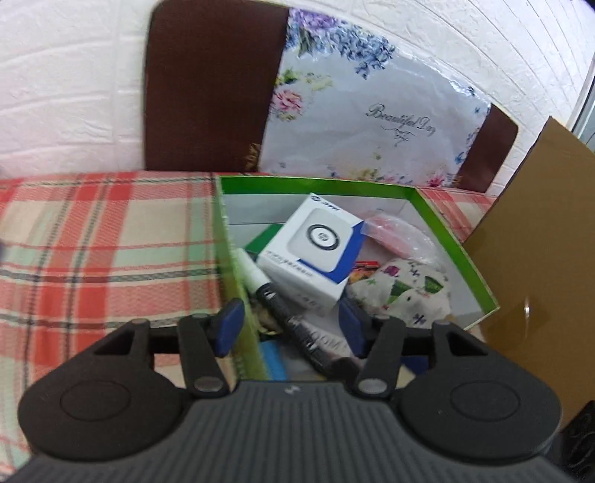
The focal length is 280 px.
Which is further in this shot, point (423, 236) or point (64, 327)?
point (423, 236)

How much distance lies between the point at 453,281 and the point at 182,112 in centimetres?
40.5

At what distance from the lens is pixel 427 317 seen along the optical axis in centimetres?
20.6

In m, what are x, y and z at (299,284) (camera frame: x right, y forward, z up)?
(0.007, 0.222, -0.036)

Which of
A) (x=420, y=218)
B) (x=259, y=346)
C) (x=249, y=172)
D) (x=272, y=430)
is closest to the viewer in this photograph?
(x=272, y=430)

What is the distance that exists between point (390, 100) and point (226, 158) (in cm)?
26.8

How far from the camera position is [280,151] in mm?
397

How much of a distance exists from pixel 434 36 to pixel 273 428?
52.6 cm

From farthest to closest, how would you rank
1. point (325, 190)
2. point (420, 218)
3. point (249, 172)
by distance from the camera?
point (249, 172) > point (420, 218) > point (325, 190)

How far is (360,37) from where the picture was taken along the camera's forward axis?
0.29 m

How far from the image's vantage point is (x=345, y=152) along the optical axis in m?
0.43

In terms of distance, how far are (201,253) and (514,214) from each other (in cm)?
37.7

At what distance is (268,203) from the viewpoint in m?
0.30

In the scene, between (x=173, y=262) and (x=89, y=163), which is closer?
(x=173, y=262)

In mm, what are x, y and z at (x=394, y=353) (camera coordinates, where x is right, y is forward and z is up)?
(30, 72, -33)

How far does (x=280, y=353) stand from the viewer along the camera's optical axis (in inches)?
8.15

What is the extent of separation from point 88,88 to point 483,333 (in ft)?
2.01

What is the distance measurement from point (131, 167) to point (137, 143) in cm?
4.0

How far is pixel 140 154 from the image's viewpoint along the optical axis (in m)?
0.35

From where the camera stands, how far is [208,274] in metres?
0.26

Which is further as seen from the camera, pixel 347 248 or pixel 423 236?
pixel 423 236

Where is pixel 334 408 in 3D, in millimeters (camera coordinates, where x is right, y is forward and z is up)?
(10, 53, -37)

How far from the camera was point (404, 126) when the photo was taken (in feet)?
1.38
